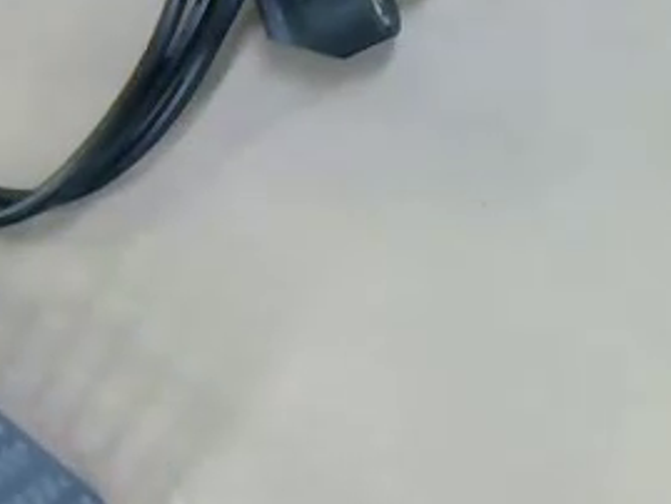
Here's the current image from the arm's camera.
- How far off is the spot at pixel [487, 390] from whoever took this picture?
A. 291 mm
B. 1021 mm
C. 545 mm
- A
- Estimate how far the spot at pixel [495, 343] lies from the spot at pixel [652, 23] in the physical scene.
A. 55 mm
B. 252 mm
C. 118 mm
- C
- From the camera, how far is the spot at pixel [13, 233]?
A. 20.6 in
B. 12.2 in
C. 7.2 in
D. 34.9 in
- B
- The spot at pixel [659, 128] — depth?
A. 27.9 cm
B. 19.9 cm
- A
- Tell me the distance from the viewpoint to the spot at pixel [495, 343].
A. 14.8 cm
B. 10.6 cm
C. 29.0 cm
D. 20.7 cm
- C
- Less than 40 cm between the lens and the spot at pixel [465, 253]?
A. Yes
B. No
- A
